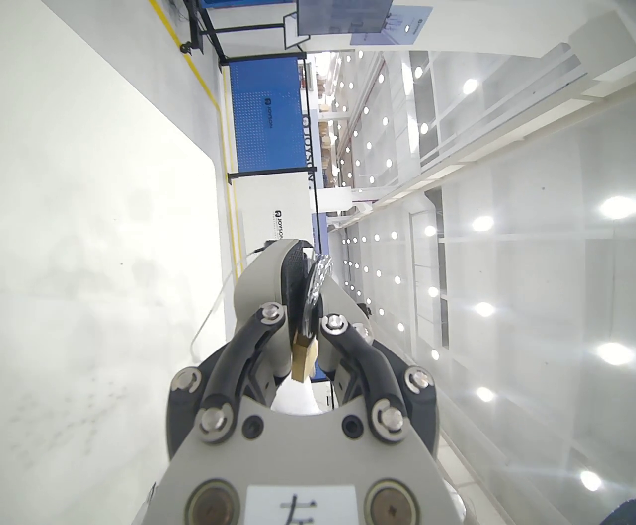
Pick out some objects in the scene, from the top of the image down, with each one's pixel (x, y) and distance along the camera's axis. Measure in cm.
ceiling light: [471, 85], 497.3 cm
blue pegboard panel: [267, 109], 309.9 cm
ceiling light: [484, 223], 592.0 cm
ceiling light: [485, 309], 604.1 cm
ceiling light: [484, 393], 616.2 cm

